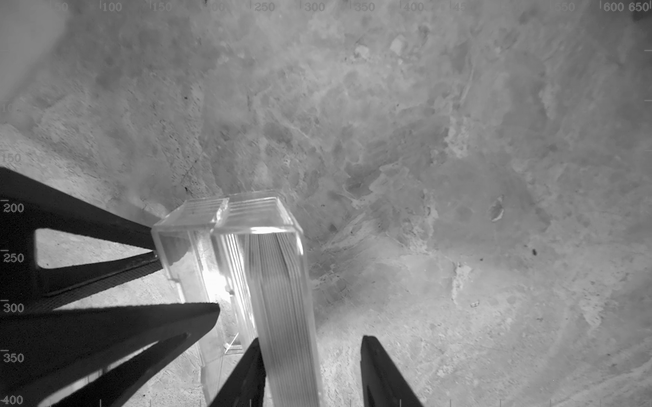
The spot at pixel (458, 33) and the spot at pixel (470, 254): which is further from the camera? The spot at pixel (470, 254)
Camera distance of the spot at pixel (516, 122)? 0.120 m
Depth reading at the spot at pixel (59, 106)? 0.129 m
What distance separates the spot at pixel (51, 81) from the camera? 0.127 m
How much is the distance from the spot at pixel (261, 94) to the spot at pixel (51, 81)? 0.121 m
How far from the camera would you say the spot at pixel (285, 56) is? 0.119 m
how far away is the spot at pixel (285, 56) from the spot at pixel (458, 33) 0.081 m
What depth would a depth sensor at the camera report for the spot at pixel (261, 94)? 0.123 m
